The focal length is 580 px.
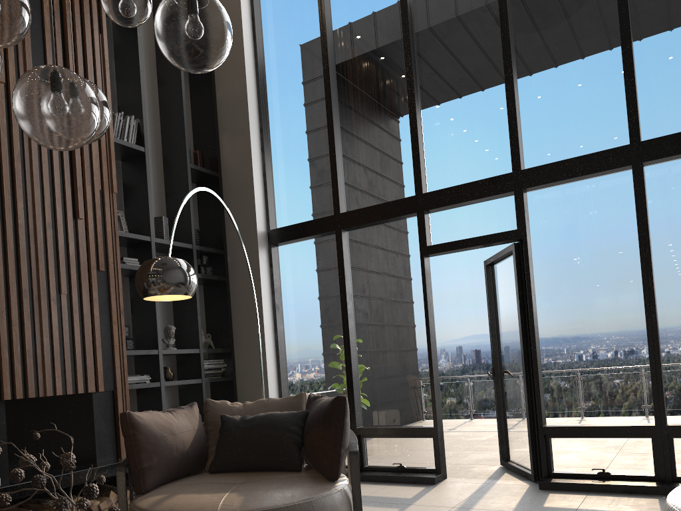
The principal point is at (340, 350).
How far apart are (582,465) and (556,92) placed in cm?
294

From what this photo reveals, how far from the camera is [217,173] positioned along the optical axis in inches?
239

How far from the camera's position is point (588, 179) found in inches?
177

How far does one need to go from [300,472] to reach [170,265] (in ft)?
4.98

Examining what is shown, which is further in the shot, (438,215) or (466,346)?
(466,346)

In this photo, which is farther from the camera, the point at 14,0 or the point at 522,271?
the point at 522,271

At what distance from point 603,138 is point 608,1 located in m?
1.03

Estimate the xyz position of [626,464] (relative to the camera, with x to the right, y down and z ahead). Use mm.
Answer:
(2148, 858, 4366)

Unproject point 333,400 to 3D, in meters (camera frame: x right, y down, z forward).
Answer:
(-0.04, 0.30, 3.50)

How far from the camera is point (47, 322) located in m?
4.18

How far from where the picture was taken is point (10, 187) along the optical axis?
4.05m

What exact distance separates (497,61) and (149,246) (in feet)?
11.1

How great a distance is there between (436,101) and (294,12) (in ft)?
6.47

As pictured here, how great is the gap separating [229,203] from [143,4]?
417 cm

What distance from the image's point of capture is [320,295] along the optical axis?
19.1 feet

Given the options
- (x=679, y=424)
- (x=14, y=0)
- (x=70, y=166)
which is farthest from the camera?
(x=70, y=166)

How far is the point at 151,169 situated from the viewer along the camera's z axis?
227 inches

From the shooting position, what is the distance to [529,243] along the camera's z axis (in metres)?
4.69

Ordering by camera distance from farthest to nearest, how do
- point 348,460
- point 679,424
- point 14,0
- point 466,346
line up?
point 466,346 → point 679,424 → point 348,460 → point 14,0

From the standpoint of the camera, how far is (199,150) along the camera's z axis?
6.24 m

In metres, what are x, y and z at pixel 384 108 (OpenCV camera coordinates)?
(0.41, -2.25, 5.41)

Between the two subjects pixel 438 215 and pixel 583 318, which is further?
pixel 438 215

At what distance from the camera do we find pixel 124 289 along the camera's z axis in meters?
5.37
